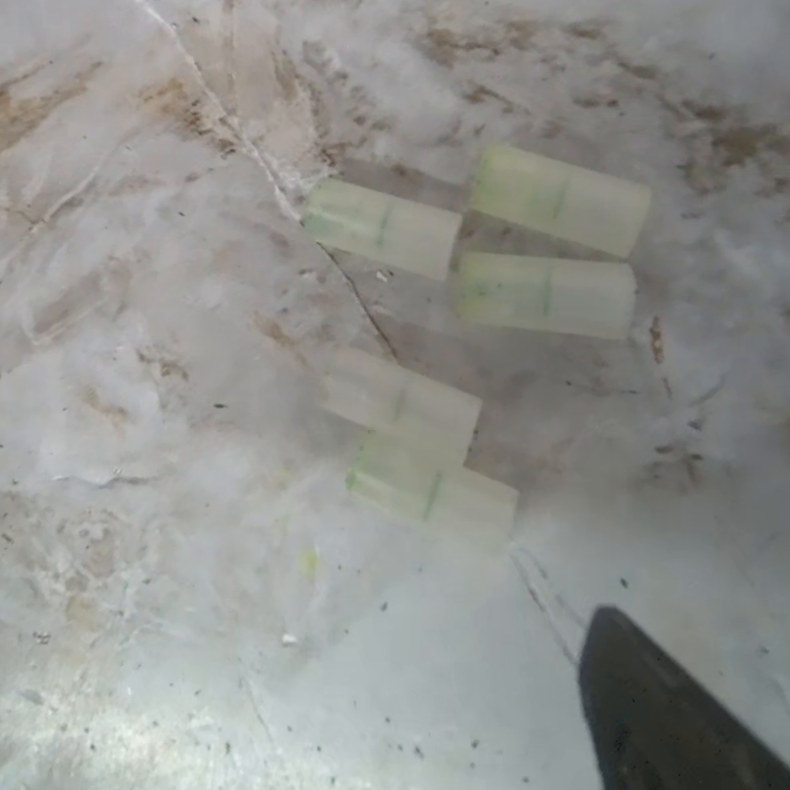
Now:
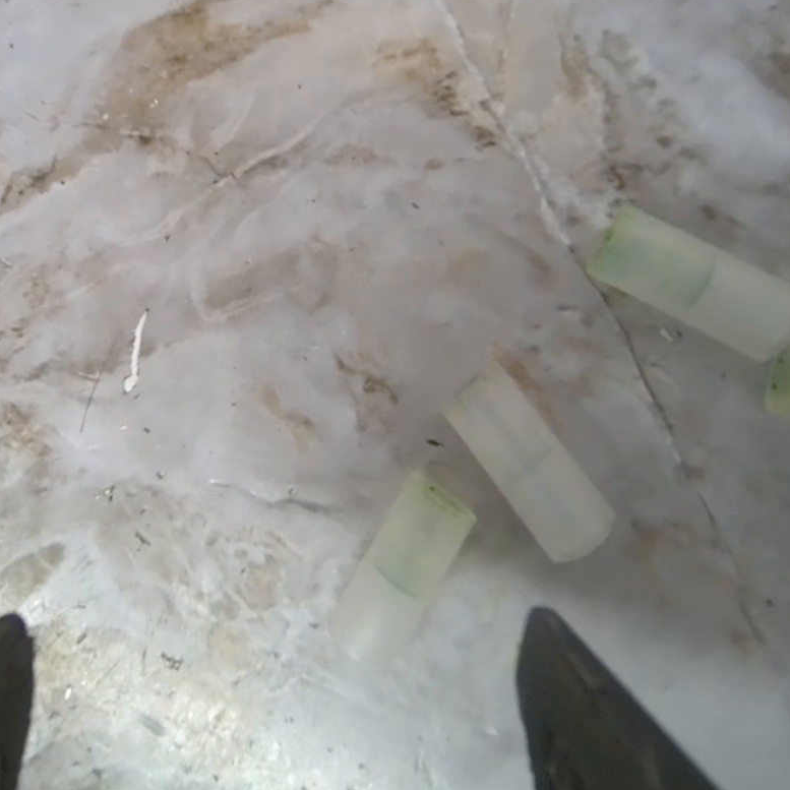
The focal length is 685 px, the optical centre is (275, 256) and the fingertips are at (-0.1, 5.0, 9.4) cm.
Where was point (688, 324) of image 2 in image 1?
[389, 264]
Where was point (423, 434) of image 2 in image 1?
[210, 401]
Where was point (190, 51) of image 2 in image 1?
[0, 127]
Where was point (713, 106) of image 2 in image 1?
[391, 83]
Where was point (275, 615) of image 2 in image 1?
[116, 579]
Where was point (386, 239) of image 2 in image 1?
[164, 246]
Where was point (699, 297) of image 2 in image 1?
[382, 240]
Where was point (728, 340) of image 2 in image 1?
[417, 269]
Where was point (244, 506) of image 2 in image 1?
[82, 492]
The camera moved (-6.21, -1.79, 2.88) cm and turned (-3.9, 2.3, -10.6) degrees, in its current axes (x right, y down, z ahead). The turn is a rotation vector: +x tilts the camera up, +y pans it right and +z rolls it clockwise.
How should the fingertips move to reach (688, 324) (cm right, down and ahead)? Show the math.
Same point in image 1: (389, 264)
Lens distortion: small
Corrected for the turn = (389, 264) rotated by (3.9, -2.3, 10.6) degrees = (362, 236)
Parallax in x = 362 − 688 = -326 px
Pixels from centre = 362 − 275 = 87 px
Depth = (focal length × move right − pixels from centre × move ahead) / parallax = (685 × (-6.21) − 87 × 2.88) / (-326) = (-4253.85 − 250.56) / (-326) = -4504.41 / (-326) = 13.8 cm
Right of the camera = (x − centre x) × depth / focal length = (688 − 275) × 13.8 / 685 = 8.3 cm
Down from the camera = (y − centre y) × depth / focal length = (324 − 256) × 13.8 / 685 = 1.4 cm
Offset = (right, down, depth) − fingertips = (8.3, 1.4, 13.8) − (-0.1, 5.0, 9.4) = (8.4, -3.6, 4.4) cm
Between the fingers? no
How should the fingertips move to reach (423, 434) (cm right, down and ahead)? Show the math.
Same point in image 1: (210, 401)
Lens distortion: small
Corrected for the turn = (210, 401) rotated by (3.9, -2.3, 10.6) degrees = (162, 337)
Parallax in x = 162 − 423 = -261 px
Pixels from centre = 162 − 275 = -113 px
Depth = (focal length × move right − pixels from centre × move ahead) / parallax = (685 × (-6.21) − (-113) × 2.88) / (-261) = (-4253.85 − (-325.44)) / (-261) = -3928.41 / (-261) = 15.1 cm
Right of the camera ≈ 3.2 cm
Down from the camera ≈ 3.7 cm
Offset = (right, down, depth) − fingertips = (3.2, 3.7, 15.1) − (-0.1, 5.0, 9.4) = (3.3, -1.3, 5.7) cm
Between the fingers? no
